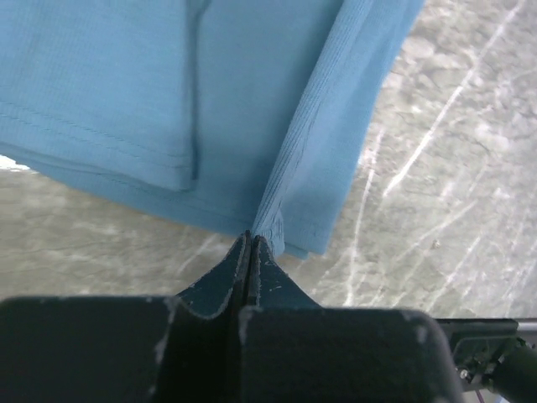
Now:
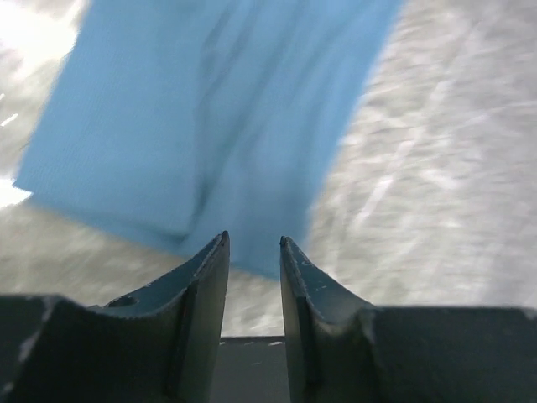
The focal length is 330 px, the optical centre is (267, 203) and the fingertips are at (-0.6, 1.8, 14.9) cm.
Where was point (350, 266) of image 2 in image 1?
[377, 240]
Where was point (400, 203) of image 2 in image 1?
[443, 166]
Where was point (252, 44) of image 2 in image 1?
out of view
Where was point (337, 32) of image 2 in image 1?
out of view
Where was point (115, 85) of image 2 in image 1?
out of view
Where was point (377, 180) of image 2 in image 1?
[417, 135]
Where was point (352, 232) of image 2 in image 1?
[384, 199]
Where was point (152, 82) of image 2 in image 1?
out of view
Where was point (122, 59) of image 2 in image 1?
out of view
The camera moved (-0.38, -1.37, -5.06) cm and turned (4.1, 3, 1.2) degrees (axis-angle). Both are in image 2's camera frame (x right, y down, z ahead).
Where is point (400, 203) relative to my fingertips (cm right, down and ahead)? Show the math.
Same point in image 1: (443, 166)
Lens distortion: small
Without the rotation = (443, 166) rotated by (-4.1, -3, -1.2) degrees = (420, 187)
Disparity in x = 420 - 400 = 20 px
Pixels from centre = 420 - 267 = 153 px
Depth = (focal length * move right - pixels from centre * move ahead) / disparity = (330 * (-0.38) - 153 * (-5.06)) / 20 = (-125.4 - (-774.18)) / 20 = 648.78 / 20 = 32.4 cm
Right of the camera = (x - centre x) * depth / focal length = (400 - 267) * 32.4 / 330 = 13.1 cm
Down from the camera = (y - centre y) * depth / focal length = (203 - 203) * 32.4 / 330 = 0.0 cm
From the fingertips = (right, down, depth) - fingertips = (13.1, 0.0, 32.4) - (-0.6, 1.8, 14.9) = (13.7, -1.8, 17.5) cm
Between the fingers? no
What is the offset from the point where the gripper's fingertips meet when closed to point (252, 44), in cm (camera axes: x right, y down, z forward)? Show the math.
Same point in image 1: out of view, so can't triangulate
Estimated depth ≈ 22.2 cm
Right of the camera = (x - centre x) * depth / focal length = (252 - 267) * 22.2 / 330 = -1.0 cm
Down from the camera = (y - centre y) * depth / focal length = (44 - 203) * 22.2 / 330 = -10.7 cm
From the fingertips = (right, down, depth) - fingertips = (-1.0, -10.7, 22.2) - (-0.6, 1.8, 14.9) = (-0.4, -12.5, 7.3) cm
Between the fingers? no
